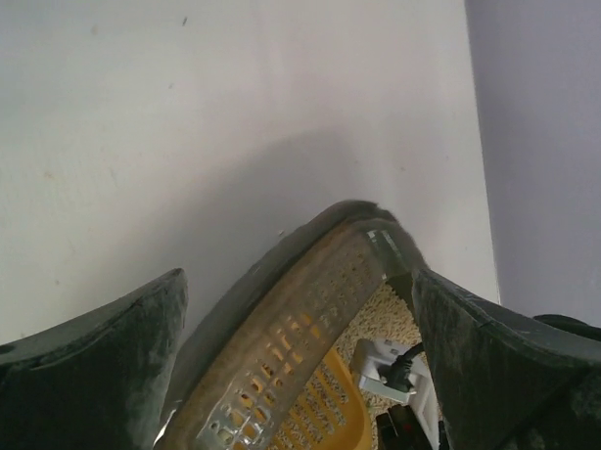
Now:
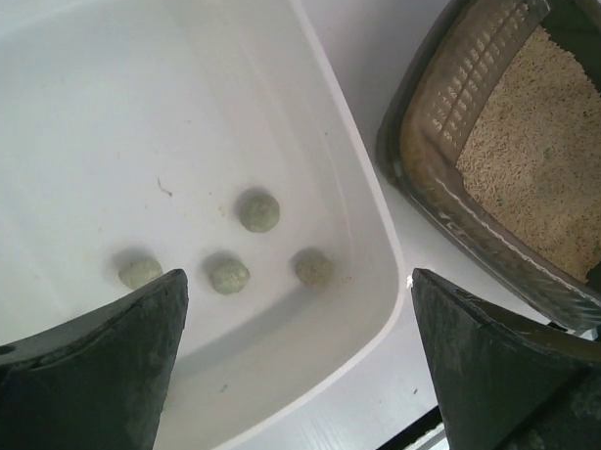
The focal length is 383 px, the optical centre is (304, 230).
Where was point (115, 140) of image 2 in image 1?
out of view
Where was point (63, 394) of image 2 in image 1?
on the gripper
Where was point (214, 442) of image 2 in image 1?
out of view
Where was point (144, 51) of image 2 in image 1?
out of view
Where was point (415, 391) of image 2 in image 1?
out of view
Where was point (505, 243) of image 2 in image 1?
out of view
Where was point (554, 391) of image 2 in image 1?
on the gripper
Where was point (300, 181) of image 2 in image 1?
out of view
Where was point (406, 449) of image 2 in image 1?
out of view
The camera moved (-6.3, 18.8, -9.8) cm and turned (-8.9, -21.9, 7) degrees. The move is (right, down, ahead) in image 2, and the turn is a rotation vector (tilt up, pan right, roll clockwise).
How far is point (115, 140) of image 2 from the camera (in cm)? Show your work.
Match in image 1: out of view, so can't triangulate
Depth ~ 30.0 cm
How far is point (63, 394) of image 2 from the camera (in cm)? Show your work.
Match in image 1: it moves with the camera, so can't triangulate
Depth ~ 7.2 cm
